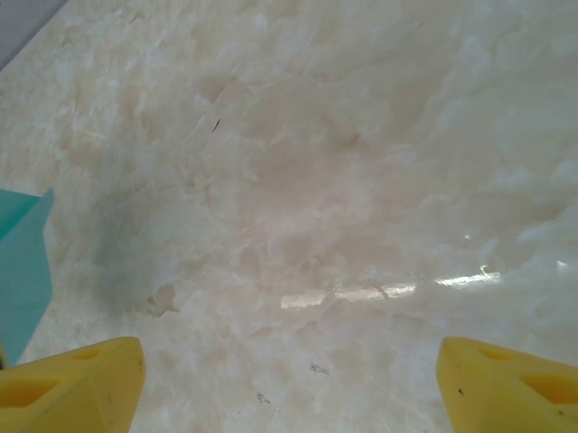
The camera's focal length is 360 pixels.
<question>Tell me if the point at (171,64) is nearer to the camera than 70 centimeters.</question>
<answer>Yes</answer>
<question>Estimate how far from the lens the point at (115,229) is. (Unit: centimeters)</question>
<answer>36.7 centimeters</answer>
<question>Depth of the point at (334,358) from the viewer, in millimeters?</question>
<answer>231 millimeters</answer>
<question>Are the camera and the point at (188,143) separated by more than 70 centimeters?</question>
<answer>No</answer>
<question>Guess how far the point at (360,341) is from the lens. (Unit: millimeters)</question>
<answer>223 millimeters</answer>
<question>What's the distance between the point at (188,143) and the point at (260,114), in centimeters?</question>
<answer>8.1 centimeters</answer>
